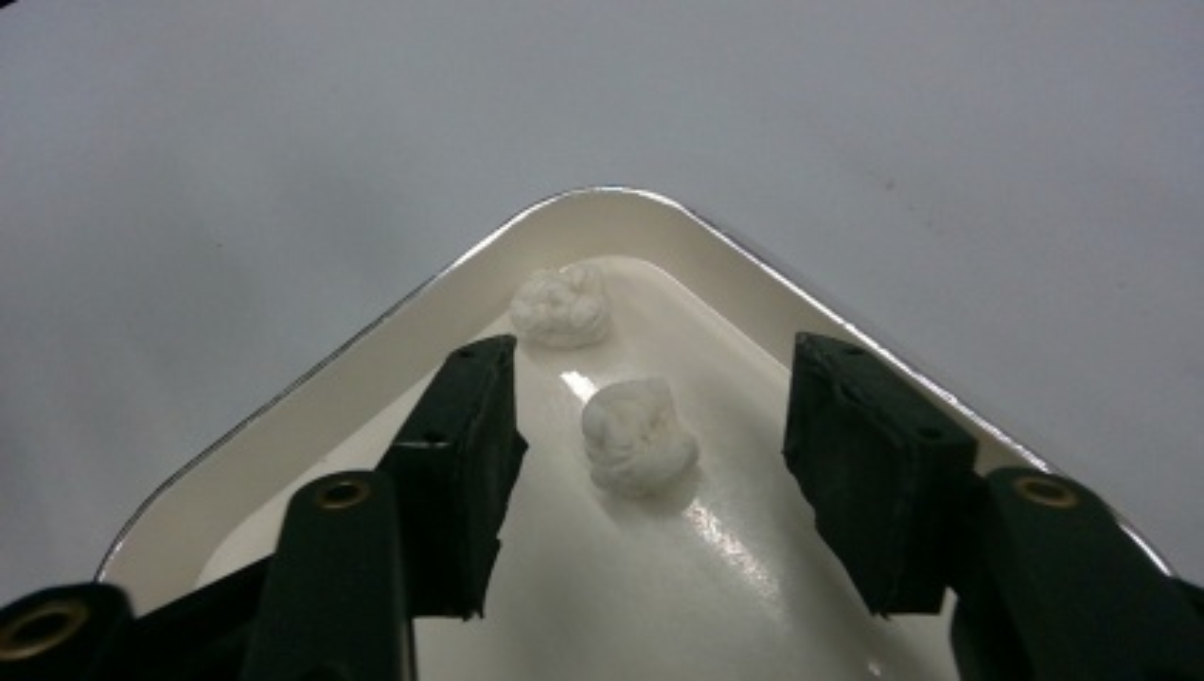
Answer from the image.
<question>Planning a pinch grasp on the marshmallow at (640, 435): how wide is it? Measure in m.</question>
<answer>0.019 m.</answer>
<question>How far does the marshmallow at (640, 435) lie from the point of view of this shot? Measure in m.</question>
<answer>0.113 m.</answer>
